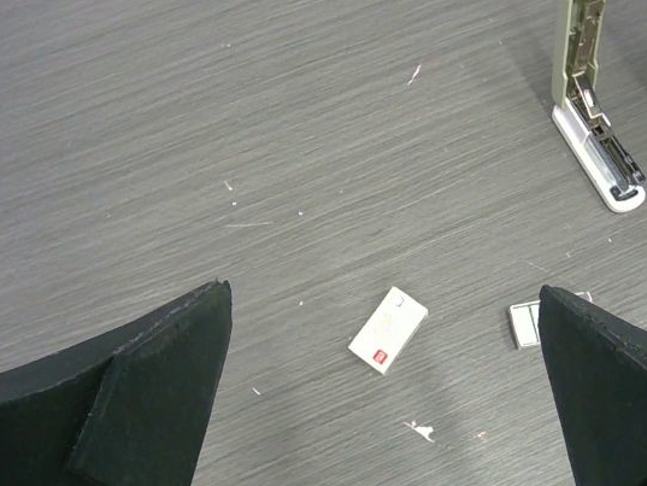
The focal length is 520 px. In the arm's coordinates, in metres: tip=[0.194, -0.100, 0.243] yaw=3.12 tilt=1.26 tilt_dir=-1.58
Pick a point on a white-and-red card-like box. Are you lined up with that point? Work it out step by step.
White-and-red card-like box: at (388, 329)
Spot straight below the gripper: (405, 382)
Error right in the image ~ -0.011 m
Error up in the image ~ 0.034 m
Image right, in the arm's axes = (cos(yaw), sin(yaw)) = (cos(3.12), sin(3.12)) = (-1.000, 0.022)
Image up, in the arm's axes = (-sin(yaw), cos(yaw)) = (-0.022, -1.000)
Move = error right * image right + error up * image up = -0.011 * (-1.000, 0.022) + 0.034 * (-0.022, -1.000) = (0.010, -0.034) m
New position = tip + move = (0.194, -0.100) + (0.010, -0.034) = (0.204, -0.134) m
Length of the move = sqrt(0.010**2 + (-0.034)**2) = 0.035 m
Lined up (within 0.02 m)? 0.035 >= 0.02, so no
